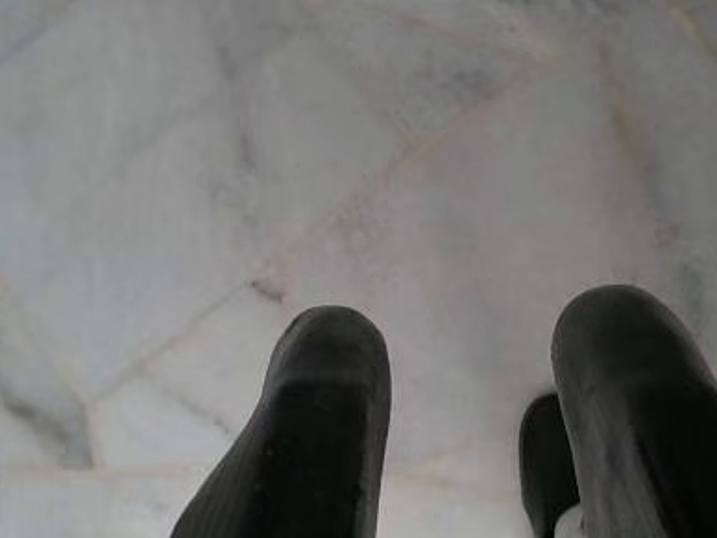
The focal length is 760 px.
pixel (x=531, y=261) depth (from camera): 64.0cm
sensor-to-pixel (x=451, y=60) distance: 66.4cm
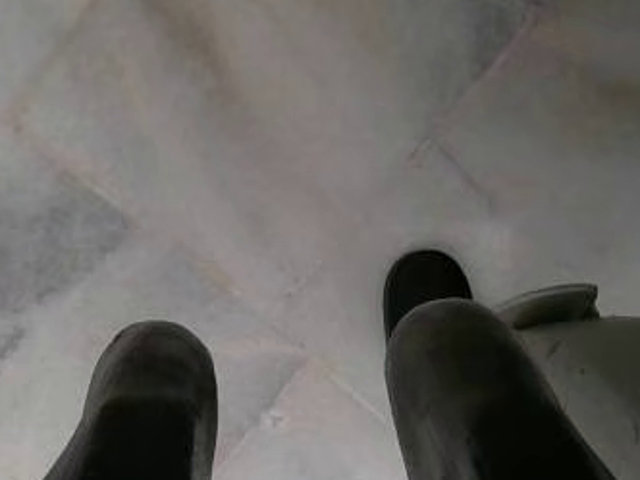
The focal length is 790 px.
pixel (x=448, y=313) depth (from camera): 10.0cm
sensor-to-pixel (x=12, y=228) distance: 63.5cm
